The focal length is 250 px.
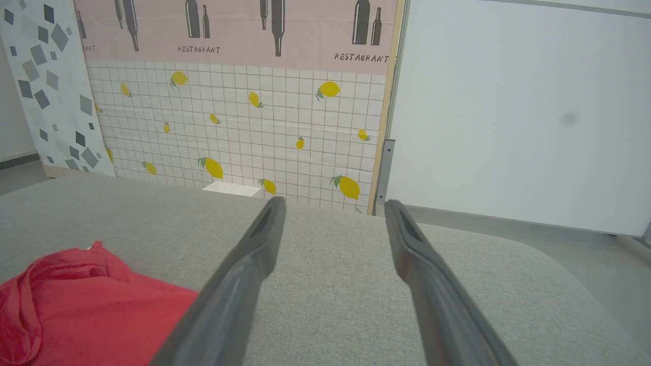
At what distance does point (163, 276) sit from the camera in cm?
29.1

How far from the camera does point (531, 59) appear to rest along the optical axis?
860 millimetres

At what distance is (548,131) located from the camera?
36.57 inches

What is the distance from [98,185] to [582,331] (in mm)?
823

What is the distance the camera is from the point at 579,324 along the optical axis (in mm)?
276

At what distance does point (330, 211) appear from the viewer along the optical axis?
0.484 m

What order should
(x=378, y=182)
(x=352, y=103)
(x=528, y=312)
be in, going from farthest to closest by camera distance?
(x=378, y=182) → (x=352, y=103) → (x=528, y=312)

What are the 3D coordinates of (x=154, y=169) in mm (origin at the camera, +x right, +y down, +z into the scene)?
(-807, -57, 1171)

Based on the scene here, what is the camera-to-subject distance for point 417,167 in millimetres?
1078

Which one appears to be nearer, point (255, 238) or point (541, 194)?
point (255, 238)

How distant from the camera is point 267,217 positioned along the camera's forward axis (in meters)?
0.097

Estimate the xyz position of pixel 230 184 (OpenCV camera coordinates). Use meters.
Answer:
(-0.414, 0.014, 1.091)

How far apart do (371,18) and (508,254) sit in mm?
749

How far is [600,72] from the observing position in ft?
2.715

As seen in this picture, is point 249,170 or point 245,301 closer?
point 245,301

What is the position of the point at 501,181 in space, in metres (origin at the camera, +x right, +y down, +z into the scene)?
(0.722, -0.001, 1.029)

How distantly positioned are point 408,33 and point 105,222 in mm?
1024

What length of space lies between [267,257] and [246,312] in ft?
0.065

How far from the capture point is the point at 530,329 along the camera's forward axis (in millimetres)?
265

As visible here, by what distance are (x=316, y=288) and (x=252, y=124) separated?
820 mm

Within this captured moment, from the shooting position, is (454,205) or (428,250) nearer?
(428,250)

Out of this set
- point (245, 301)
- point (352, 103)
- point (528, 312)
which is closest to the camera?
point (245, 301)

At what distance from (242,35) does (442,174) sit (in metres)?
0.938
